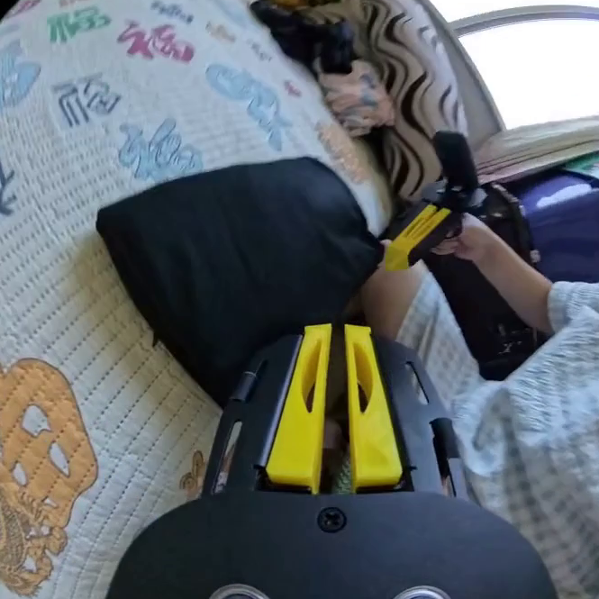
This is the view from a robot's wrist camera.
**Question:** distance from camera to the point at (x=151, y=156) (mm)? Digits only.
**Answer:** 234

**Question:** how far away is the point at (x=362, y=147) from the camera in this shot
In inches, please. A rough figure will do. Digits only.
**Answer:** 30

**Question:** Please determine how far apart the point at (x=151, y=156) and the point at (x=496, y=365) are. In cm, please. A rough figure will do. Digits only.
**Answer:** 129

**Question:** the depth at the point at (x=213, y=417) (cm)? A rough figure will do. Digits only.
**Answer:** 22

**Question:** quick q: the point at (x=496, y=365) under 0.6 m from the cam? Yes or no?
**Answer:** no

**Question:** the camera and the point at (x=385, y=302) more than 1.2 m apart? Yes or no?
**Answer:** no

